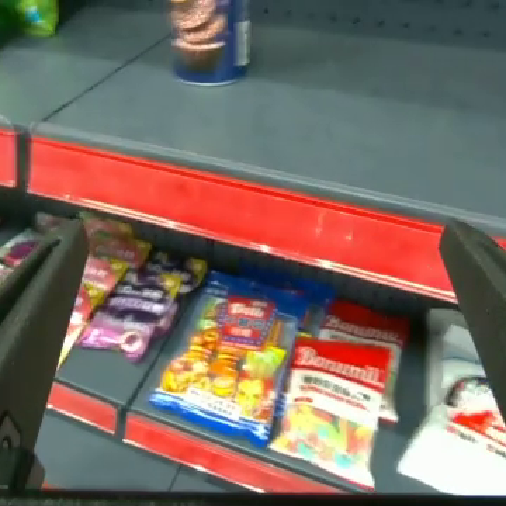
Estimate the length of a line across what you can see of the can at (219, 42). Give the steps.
Real size ~ 6.2 cm
Opposite edges: (172, 42), (249, 42)
Size in the image = 249 - 172 = 77 px
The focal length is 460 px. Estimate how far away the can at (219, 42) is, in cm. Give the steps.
Depth = focal length * real size / size in the image = 460 * 6.2 / 77 = 37.0 cm
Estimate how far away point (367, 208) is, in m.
0.26
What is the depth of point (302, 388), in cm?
59.0
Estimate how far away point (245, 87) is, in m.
0.37
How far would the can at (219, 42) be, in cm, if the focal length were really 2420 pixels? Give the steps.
Depth = focal length * real size / size in the image = 2420 * 6.2 / 77 = 194.9 cm
